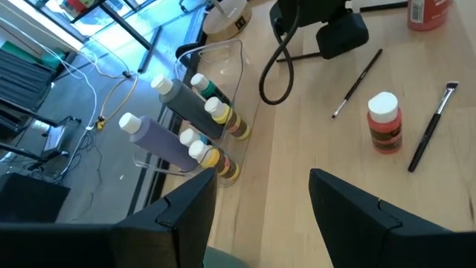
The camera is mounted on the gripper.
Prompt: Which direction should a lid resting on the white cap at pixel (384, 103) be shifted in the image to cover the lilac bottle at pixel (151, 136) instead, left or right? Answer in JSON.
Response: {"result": "left"}

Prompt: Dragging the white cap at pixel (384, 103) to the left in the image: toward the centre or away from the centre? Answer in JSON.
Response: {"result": "toward the centre"}

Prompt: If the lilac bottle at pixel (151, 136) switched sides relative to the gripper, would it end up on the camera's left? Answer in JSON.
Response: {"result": "no"}

